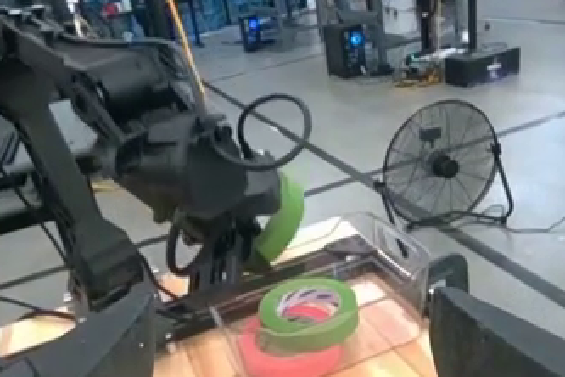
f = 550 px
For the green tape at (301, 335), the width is 11.0 centimeters.
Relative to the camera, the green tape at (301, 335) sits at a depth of 62.3 centimeters.
